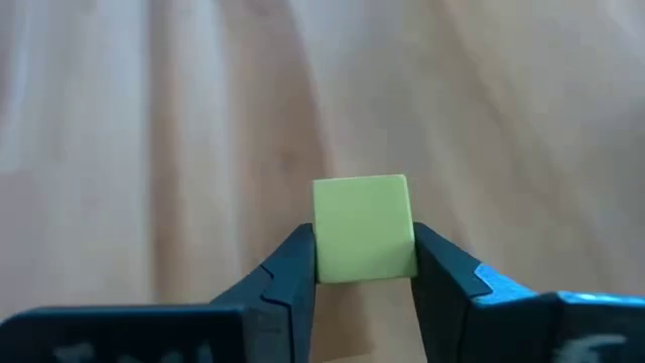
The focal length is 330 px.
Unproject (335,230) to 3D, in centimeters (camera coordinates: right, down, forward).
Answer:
(0.2, 1.4, 9.5)

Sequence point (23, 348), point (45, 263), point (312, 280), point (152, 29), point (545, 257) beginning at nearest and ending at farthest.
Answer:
point (23, 348)
point (312, 280)
point (545, 257)
point (45, 263)
point (152, 29)

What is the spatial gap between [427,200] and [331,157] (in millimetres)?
46

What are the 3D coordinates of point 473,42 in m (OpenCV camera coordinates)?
(0.068, -0.066, 0.153)

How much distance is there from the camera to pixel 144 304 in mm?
140

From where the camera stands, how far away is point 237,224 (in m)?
0.145

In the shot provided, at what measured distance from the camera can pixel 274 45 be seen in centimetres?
16.9

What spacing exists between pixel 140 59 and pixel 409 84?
0.483ft

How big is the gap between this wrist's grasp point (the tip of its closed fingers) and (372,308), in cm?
3.6

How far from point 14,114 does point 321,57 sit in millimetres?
177

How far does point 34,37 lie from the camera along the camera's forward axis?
199 mm

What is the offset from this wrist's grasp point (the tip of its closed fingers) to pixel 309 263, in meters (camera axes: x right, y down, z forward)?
(-0.015, 0.002, -0.027)

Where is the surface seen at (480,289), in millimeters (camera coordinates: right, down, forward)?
(30, 21, 64)

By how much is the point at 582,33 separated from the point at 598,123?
0.147ft

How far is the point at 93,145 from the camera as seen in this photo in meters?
0.168

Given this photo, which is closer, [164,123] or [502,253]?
[502,253]

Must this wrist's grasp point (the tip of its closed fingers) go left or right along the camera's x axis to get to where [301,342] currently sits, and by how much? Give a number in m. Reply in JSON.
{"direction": "left", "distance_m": 0.017}

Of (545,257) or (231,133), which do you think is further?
(231,133)

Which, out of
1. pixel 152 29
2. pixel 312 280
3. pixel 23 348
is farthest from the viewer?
pixel 152 29

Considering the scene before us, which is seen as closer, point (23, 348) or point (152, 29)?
point (23, 348)

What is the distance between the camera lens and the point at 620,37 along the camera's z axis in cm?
14.4

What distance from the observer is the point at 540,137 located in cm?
13.6

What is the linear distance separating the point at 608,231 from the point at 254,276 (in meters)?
0.133

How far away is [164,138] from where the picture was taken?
0.163 metres

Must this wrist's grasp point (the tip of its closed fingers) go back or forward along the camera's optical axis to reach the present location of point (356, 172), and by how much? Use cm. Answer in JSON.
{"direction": "forward", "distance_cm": 3.4}

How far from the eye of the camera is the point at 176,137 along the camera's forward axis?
6.38 inches
